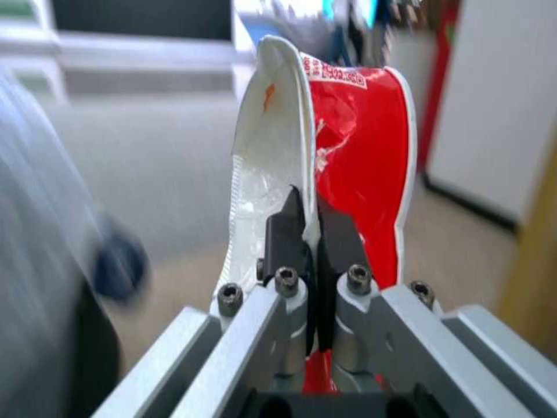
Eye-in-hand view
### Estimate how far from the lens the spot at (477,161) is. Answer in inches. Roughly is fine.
I'd estimate 39 in.

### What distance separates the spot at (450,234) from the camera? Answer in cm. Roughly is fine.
I'd estimate 82 cm.

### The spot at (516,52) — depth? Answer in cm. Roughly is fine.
Depth: 84 cm.

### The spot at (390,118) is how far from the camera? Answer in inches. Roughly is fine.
Looks like 6 in.

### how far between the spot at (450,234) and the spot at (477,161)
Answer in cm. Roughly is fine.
Straight line: 31 cm.

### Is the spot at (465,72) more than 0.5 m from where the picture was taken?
yes

